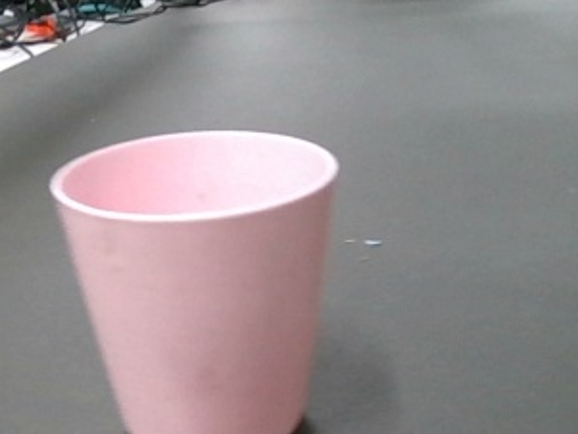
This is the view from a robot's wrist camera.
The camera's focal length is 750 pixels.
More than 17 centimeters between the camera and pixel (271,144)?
yes
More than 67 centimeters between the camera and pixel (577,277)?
no
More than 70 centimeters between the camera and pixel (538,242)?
no
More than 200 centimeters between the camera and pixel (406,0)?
no
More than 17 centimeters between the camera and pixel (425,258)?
yes
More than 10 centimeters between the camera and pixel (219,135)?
yes
